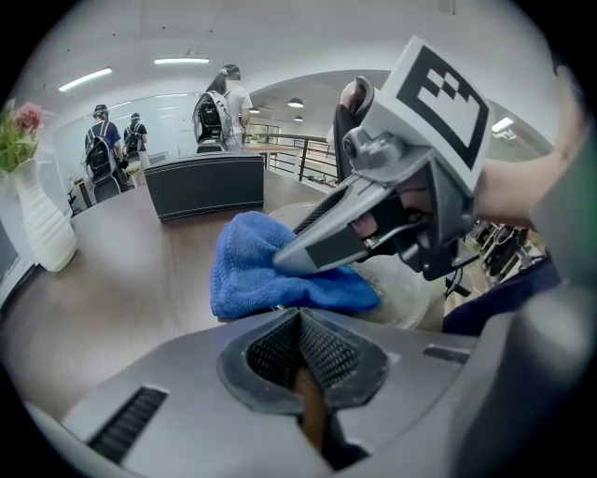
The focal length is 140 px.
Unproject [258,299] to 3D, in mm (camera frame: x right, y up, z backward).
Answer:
(-32, -50, -109)

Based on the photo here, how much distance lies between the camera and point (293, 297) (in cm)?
11.3

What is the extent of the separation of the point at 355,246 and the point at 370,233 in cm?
1.5

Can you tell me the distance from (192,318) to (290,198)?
11.60 inches

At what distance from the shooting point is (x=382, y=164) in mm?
88

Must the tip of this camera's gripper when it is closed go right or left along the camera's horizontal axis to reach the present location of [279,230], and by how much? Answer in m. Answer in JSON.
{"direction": "left", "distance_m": 0.026}

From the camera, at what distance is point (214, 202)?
22.9 centimetres

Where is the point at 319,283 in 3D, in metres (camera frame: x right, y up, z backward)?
(0.020, -0.042, -0.127)

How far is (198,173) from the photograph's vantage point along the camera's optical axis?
18.8 cm

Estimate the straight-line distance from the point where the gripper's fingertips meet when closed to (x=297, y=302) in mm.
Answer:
11

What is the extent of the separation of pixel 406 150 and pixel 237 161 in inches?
9.09

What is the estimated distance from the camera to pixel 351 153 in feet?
0.38

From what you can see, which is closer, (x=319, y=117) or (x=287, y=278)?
(x=287, y=278)

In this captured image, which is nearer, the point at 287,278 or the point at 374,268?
the point at 287,278

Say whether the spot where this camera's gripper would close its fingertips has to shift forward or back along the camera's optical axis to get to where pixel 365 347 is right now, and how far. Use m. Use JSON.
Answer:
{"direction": "back", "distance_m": 0.070}

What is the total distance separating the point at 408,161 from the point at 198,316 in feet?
0.66

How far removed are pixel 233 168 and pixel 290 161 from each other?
3409 millimetres

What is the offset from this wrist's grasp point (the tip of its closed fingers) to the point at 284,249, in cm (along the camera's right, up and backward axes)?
(-1.9, 4.4, -1.3)

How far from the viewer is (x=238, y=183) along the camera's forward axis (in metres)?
0.23

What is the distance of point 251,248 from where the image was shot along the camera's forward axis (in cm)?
12.9

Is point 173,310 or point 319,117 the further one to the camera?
point 319,117

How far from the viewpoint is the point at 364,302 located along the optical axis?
12.1 cm

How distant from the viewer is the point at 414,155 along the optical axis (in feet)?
0.21

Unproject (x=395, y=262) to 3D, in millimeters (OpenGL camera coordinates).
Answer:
(147, -36, -185)

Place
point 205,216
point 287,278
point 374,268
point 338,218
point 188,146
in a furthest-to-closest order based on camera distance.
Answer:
point 188,146, point 205,216, point 374,268, point 287,278, point 338,218

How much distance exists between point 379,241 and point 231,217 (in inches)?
8.92

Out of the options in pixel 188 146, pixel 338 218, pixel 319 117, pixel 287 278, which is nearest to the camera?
pixel 338 218
